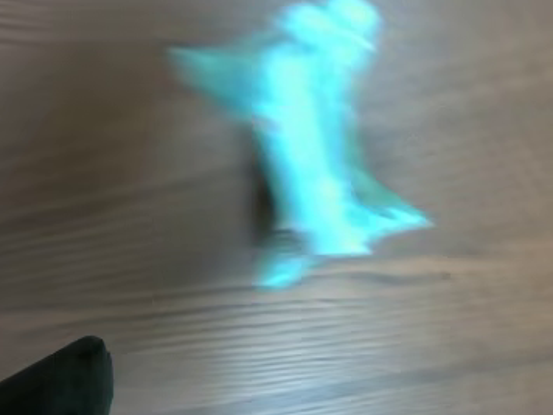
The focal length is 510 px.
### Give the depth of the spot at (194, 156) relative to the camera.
About 253 millimetres from the camera.

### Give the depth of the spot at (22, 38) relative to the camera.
About 235 millimetres from the camera.

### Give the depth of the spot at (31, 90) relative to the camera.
About 241 millimetres from the camera.

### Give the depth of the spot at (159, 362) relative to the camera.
About 279 millimetres from the camera.

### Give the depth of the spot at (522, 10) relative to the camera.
About 244 millimetres from the camera.

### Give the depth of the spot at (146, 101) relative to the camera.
About 245 millimetres from the camera.

